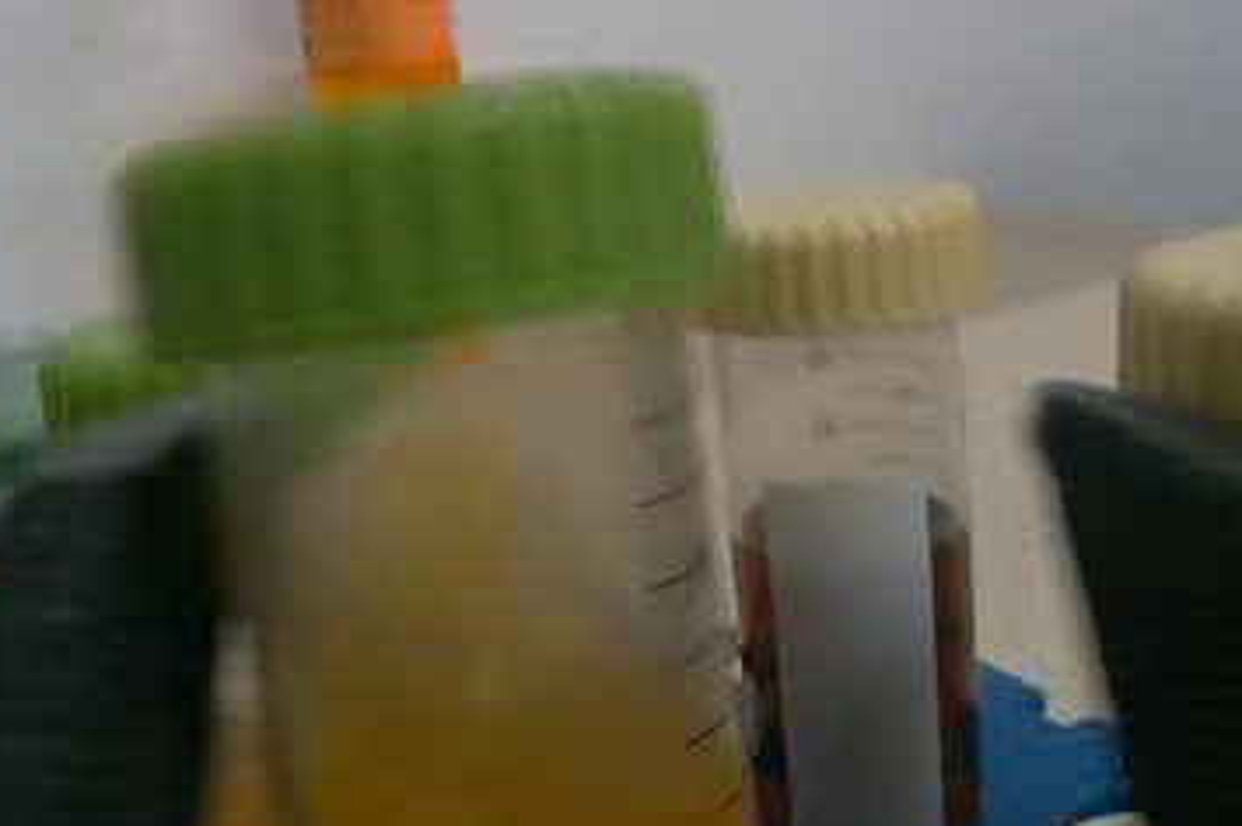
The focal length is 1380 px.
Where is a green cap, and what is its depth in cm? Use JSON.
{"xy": [554, 194], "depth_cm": 7.8}
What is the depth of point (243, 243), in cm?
7.9
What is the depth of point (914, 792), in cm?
15.9
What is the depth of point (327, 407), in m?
0.082
